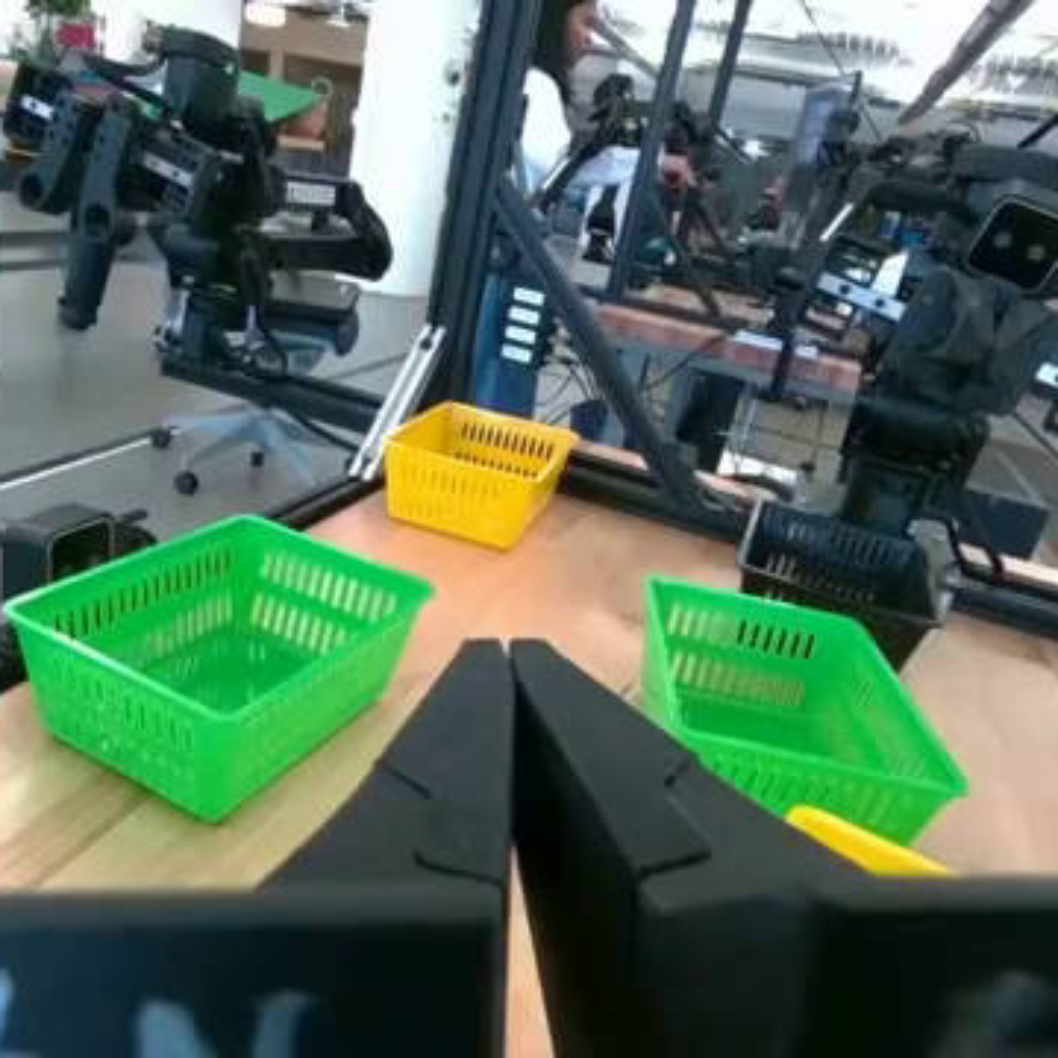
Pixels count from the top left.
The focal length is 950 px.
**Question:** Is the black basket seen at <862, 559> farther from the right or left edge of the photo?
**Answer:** left

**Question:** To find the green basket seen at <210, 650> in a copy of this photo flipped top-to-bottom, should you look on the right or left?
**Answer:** left

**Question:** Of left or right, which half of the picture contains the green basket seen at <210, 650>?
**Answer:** left

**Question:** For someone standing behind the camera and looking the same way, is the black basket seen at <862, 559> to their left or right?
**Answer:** right

